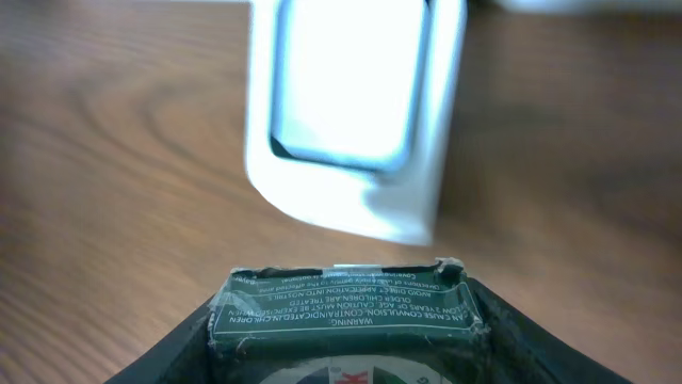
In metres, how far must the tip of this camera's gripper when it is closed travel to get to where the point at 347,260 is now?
0.12

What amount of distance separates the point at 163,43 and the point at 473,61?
0.817 ft

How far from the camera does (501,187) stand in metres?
0.19

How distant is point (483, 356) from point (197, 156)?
0.24 m

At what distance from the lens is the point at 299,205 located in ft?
0.51

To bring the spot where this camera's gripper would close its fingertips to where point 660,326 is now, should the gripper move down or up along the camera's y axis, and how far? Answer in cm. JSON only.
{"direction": "down", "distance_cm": 2.9}

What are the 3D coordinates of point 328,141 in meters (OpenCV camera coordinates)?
(-0.004, -0.021, 0.151)

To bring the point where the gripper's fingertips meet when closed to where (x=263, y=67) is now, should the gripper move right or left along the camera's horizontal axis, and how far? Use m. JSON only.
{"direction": "left", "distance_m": 0.033}

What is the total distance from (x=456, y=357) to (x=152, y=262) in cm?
24.7

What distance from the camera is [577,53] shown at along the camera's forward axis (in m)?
0.19

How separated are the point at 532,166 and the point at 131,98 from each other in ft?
1.00

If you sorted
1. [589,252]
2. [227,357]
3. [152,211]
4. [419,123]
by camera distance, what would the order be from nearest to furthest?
[227,357], [419,123], [589,252], [152,211]

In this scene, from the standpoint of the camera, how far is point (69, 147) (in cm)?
30.3

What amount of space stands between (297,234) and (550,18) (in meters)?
0.20

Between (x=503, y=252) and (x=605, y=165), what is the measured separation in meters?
0.07

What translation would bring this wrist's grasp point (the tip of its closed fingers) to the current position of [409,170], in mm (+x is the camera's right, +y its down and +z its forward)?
(29, -43, 45)

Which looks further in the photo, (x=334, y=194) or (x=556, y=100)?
(x=556, y=100)

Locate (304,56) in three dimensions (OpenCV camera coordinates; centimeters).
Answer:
(-1.4, -5.8, 14.8)

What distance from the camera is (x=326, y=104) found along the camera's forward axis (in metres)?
0.15

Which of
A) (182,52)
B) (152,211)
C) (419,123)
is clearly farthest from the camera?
(182,52)

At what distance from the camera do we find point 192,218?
250mm

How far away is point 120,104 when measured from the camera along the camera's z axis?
0.29m

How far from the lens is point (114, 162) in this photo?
28.3 centimetres

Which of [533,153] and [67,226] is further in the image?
[67,226]

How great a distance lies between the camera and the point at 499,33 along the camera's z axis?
207 mm

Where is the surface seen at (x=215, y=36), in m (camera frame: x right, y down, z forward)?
(-0.097, -0.123, 0.274)

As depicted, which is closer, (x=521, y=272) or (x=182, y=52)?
(x=521, y=272)
